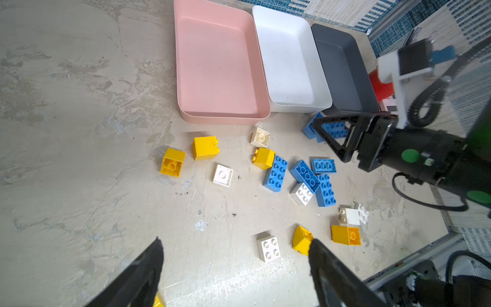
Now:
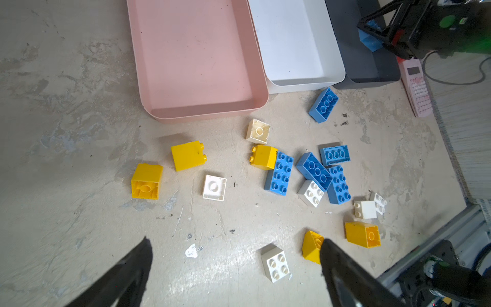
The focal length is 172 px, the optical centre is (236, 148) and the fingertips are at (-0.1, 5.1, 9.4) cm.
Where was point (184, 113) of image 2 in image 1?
[206, 115]
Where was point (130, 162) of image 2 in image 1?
[160, 147]
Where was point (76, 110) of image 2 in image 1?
[128, 104]
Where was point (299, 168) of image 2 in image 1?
[293, 172]
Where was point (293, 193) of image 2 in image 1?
[287, 192]
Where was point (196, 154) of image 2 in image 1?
[212, 145]
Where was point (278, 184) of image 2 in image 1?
[274, 180]
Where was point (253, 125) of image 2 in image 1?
[257, 132]
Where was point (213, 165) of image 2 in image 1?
[223, 159]
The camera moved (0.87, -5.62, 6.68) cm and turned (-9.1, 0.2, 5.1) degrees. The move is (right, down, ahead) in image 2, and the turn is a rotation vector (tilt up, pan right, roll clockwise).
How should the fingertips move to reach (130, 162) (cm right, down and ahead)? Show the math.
In image 1: (160, 147)
Lens distortion: small
With the camera's turn undone = (160, 147) rotated by (9.1, -0.2, -5.1) degrees = (157, 126)
Disparity in y = 126 - 162 = -36 px
Pixels from centre = 126 - 148 = -22 px
Depth = (focal length · move down - pixels from centre · move ahead) / disparity = (172 · (-5.62) - (-22) · 6.68) / (-36) = (-966.64 - (-146.96)) / (-36) = -819.68 / (-36) = 22.8 cm
Right of the camera = (x - centre x) · depth / focal length = (130 - 236) · 22.8 / 172 = -14.1 cm
Down from the camera = (y - centre y) · depth / focal length = (162 - 148) · 22.8 / 172 = 1.9 cm
From the fingertips = (right, down, depth) - fingertips = (-14.1, 1.9, 22.8) - (-0.1, 5.1, 9.4) = (-14.0, -3.2, 13.4) cm
Between the fingers? no
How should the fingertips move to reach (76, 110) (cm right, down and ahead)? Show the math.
In image 1: (128, 104)
Lens distortion: small
With the camera's turn undone = (128, 104) rotated by (9.1, -0.2, -5.1) degrees = (117, 84)
Disparity in x = 117 - 76 = 41 px
Pixels from centre = 117 - 236 = -119 px
Depth = (focal length · move right - pixels from centre · move ahead) / disparity = (172 · 0.87 - (-119) · 6.68) / 41 = (149.64 - (-794.92)) / 41 = 944.56 / 41 = 23.0 cm
Right of the camera ≈ -21.3 cm
Down from the camera ≈ -4.7 cm
From the fingertips = (right, down, depth) - fingertips = (-21.3, -4.7, 23.0) - (-0.1, 5.1, 9.4) = (-21.2, -9.8, 13.6) cm
Between the fingers? no
